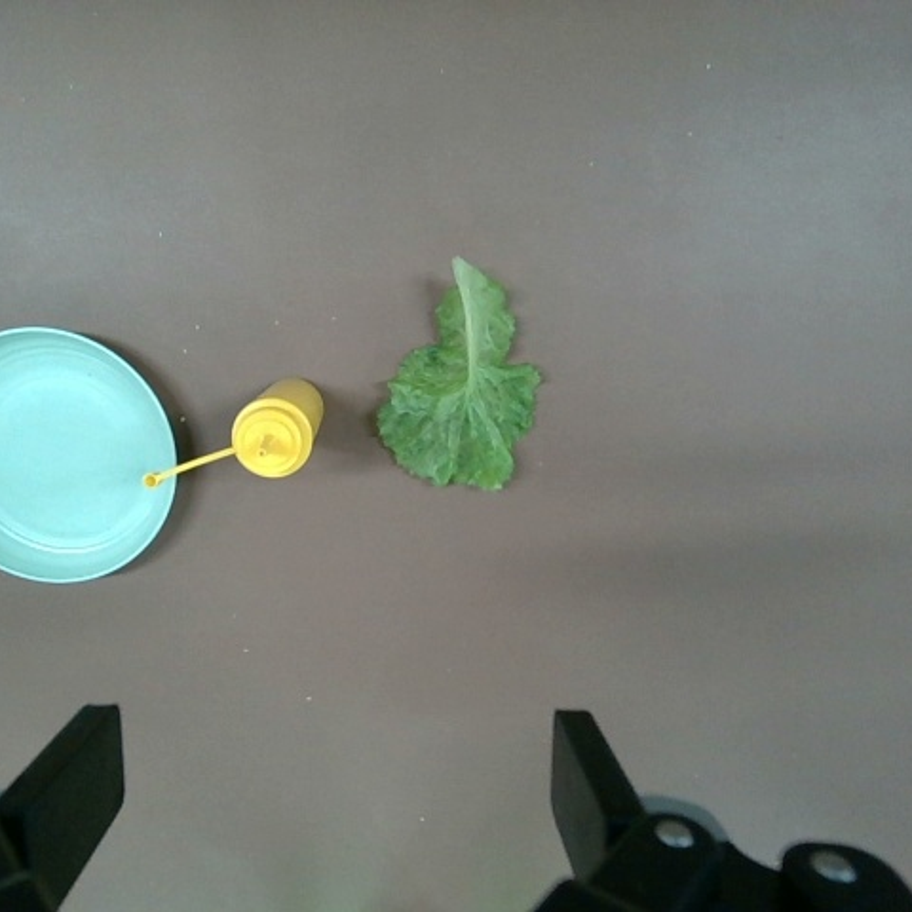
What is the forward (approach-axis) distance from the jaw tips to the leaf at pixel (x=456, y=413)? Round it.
The gripper's remaining advance to be level with the leaf at pixel (x=456, y=413) is 39 centimetres.
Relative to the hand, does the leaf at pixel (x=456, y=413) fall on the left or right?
To center on the leaf at pixel (x=456, y=413), the arm must translate right.
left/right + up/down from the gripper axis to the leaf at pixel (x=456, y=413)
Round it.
Aligning the claw with the leaf at pixel (x=456, y=413) in the gripper's frame takes 6 centimetres right and 5 centimetres up.
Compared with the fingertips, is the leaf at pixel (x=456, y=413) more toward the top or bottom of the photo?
The leaf at pixel (x=456, y=413) is nearer the top of the photo than the fingertips.
